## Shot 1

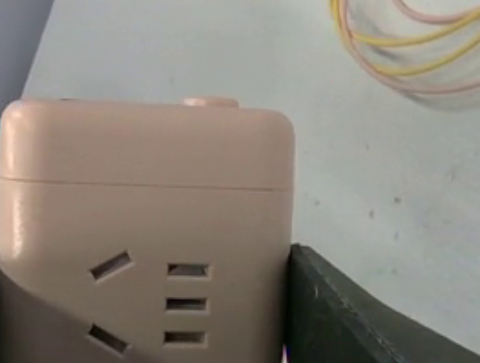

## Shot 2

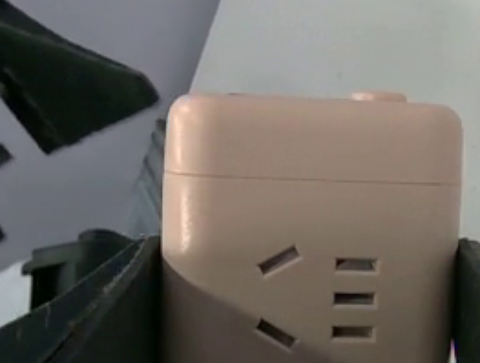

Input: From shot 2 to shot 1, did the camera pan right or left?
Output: right
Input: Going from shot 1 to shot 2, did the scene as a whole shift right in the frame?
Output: yes
